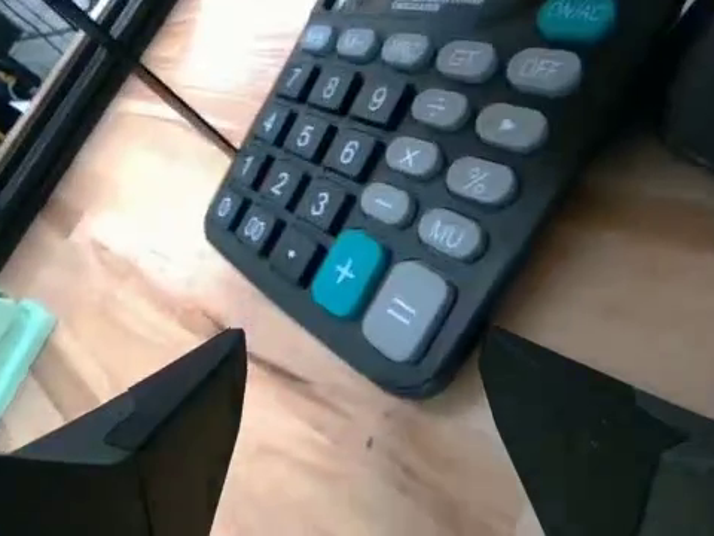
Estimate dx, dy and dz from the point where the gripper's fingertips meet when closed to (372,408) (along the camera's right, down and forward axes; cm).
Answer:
(0.1, 2.1, 2.7)

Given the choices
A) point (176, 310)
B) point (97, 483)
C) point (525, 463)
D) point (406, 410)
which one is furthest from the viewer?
point (176, 310)

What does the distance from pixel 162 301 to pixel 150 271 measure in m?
0.023

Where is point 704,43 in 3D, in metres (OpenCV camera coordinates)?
(0.071, -0.046, 0.104)

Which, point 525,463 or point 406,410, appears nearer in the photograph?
point 525,463

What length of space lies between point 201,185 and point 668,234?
187 millimetres

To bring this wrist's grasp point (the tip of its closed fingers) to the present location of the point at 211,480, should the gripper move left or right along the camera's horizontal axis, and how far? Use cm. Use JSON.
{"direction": "left", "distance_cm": 2.8}

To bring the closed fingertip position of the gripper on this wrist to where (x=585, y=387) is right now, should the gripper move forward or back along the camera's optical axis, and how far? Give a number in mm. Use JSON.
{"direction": "back", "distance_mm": 32}

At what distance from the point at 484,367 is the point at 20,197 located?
32.9 cm

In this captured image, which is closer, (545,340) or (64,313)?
(545,340)

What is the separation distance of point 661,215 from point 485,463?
0.237 feet

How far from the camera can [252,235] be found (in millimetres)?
160

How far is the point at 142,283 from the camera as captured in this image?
0.721 ft

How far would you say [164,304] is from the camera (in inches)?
8.06

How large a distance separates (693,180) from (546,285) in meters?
0.041

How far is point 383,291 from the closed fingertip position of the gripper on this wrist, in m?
0.020

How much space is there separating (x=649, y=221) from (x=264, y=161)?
11.8cm

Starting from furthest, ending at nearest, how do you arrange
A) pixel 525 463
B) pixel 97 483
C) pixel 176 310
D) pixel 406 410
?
pixel 176 310
pixel 406 410
pixel 525 463
pixel 97 483

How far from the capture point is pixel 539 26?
0.122 m

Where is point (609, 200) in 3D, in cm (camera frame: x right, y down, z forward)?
(6.4, -1.7, 12.8)

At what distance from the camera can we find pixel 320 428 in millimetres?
143

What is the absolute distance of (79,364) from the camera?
21.9cm

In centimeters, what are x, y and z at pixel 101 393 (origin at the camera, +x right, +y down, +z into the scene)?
(-11.1, 5.5, 20.1)

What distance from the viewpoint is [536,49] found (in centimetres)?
12.0

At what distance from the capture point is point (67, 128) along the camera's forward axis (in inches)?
12.55

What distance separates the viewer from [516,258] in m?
0.111

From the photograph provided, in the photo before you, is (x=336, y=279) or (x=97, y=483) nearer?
(x=97, y=483)
